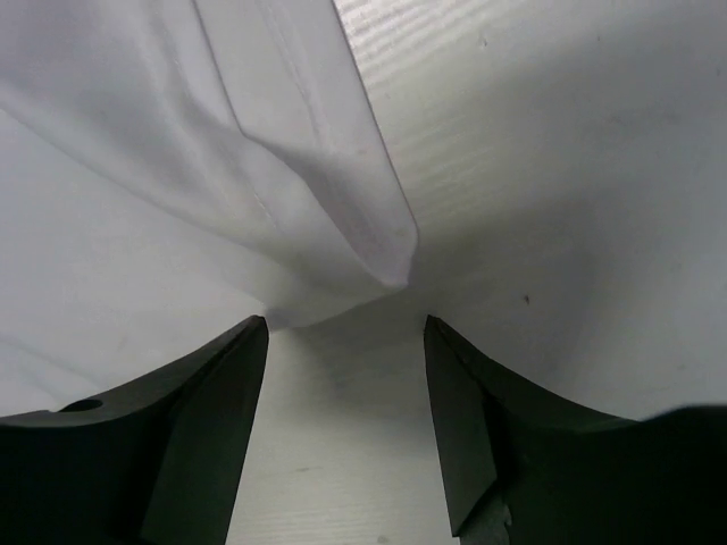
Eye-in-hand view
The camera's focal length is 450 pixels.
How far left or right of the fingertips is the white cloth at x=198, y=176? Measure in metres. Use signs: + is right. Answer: -0.047
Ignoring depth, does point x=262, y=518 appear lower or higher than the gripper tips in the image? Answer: lower
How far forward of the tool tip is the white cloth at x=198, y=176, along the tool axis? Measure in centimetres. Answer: 3.2
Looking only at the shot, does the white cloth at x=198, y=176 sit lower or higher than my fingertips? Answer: higher
